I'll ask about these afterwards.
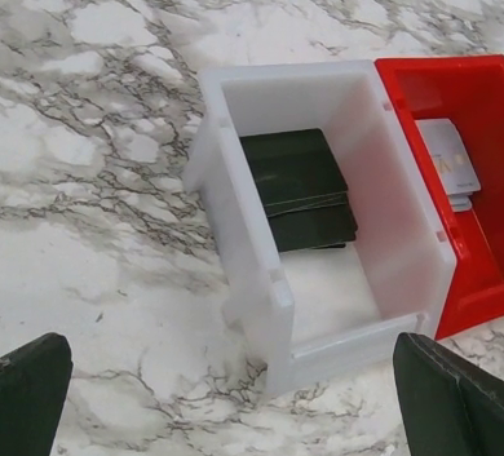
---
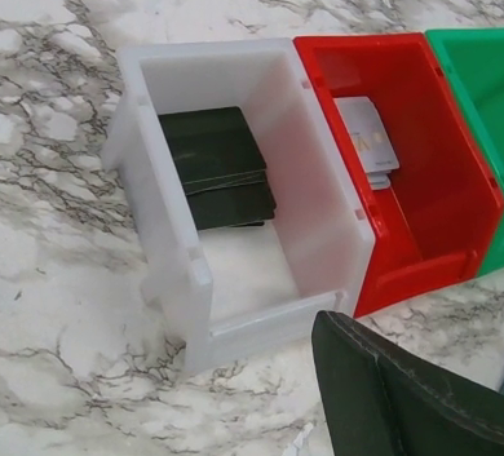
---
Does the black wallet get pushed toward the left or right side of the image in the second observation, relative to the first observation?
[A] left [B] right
A
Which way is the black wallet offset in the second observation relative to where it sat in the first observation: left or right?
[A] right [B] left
B
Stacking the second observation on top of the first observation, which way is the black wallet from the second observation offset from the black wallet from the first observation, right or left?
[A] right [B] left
B
